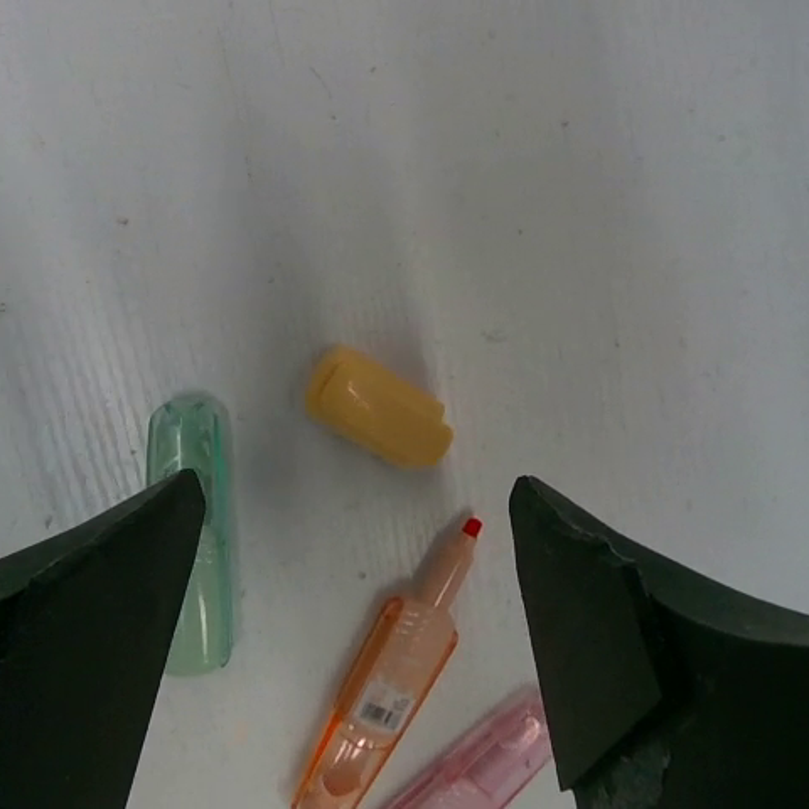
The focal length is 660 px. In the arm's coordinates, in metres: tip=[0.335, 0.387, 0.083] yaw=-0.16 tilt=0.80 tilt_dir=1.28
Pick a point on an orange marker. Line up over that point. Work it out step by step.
Orange marker: pixel (407, 649)
Going straight down, the gripper lands at: (336, 446)
Offset right in the image ≈ 0.022 m
Offset up in the image ≈ -0.063 m
Image right, in the arm's axes = (cos(yaw), sin(yaw)) = (cos(-0.16), sin(-0.16)) = (0.987, -0.159)
Image up, in the arm's axes = (-sin(yaw), cos(yaw)) = (0.159, 0.987)
Move = offset right × image right + offset up × image up = 0.022 × (0.987, -0.159) + (-0.063) × (0.159, 0.987) = (0.012, -0.066) m
Target = tip + move = (0.335, 0.387) + (0.012, -0.066) = (0.347, 0.321) m
Length of the move = √(0.012² + (-0.066)²) = 0.067 m
Lined up before the move (within 0.02 m)? 0.067 ≥ 0.02, so no
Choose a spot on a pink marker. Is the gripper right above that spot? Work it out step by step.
Pink marker: pixel (481, 774)
Going straight down, the gripper lands at: (336, 446)
Offset right in the image ≈ 0.049 m
Offset up in the image ≈ -0.112 m
Image right, in the arm's axes = (cos(yaw), sin(yaw)) = (cos(-0.16), sin(-0.16)) = (0.987, -0.159)
Image up, in the arm's axes = (-sin(yaw), cos(yaw)) = (0.159, 0.987)
Move = offset right × image right + offset up × image up = 0.049 × (0.987, -0.159) + (-0.112) × (0.159, 0.987) = (0.031, -0.118) m
Target = tip + move = (0.335, 0.387) + (0.031, -0.118) = (0.366, 0.269) m
Length of the move = √(0.031² + (-0.118)²) = 0.122 m
Lined up (within 0.02 m)? 0.122 ≥ 0.02, so no
